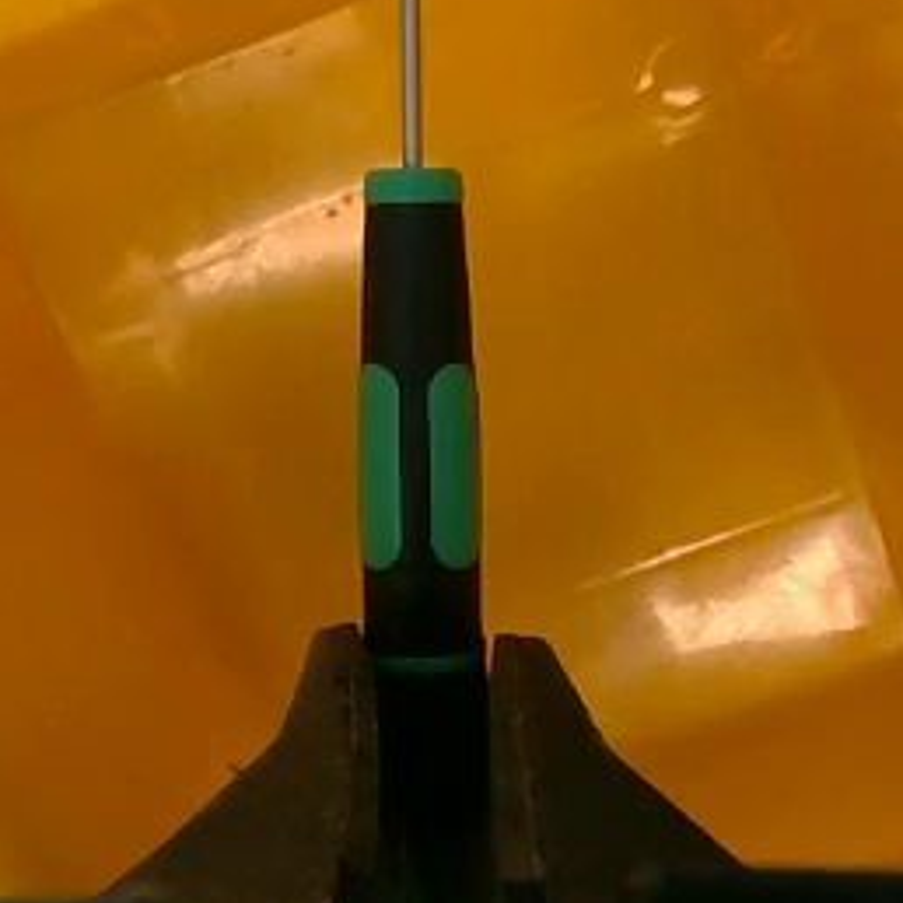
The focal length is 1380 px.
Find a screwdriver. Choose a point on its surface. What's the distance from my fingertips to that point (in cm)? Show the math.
Where the fingertips would meet: pixel (432, 674), depth ≈ 14.9 cm
Screwdriver: pixel (414, 397), depth ≈ 13.7 cm
Ahead = object depth − fingertip depth = 13.7 − 14.9 = -1.2 cm
Right of the fingertips ≈ -0.2 cm
Down from the fingertips ≈ -2.9 cm
Straight-line distance = √(ahead² + right² + down²) = √((-1.2)² + (-0.2)² + (-2.9)²) = 3.1 cm
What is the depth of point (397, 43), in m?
0.179
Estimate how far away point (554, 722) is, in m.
0.115
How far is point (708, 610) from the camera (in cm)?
19.9
